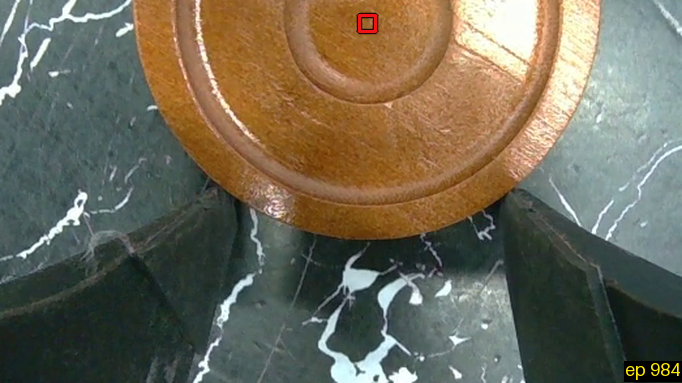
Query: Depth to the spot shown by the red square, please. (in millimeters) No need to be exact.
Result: About 135 millimeters.
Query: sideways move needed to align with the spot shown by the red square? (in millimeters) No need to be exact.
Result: 2 millimeters to the right.
